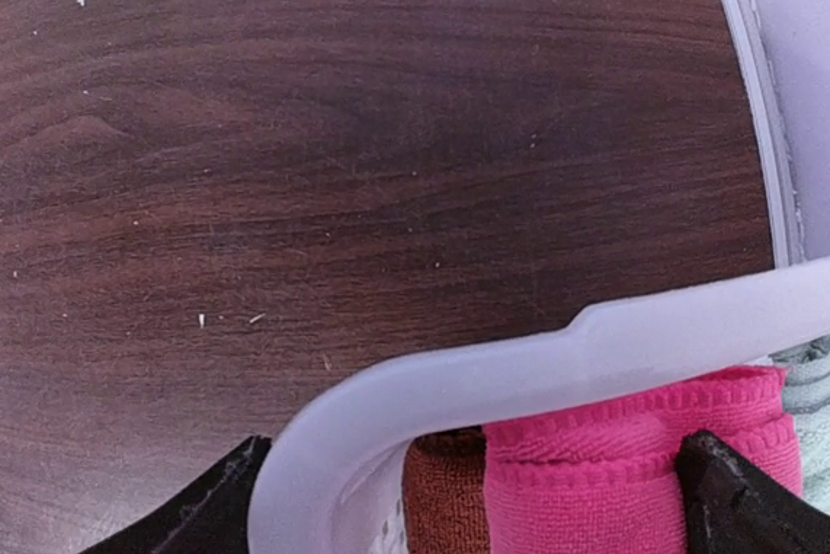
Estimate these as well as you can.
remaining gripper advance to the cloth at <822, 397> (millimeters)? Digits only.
22

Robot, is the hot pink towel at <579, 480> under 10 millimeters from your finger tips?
no

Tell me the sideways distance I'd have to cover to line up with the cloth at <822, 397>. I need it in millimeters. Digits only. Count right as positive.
106

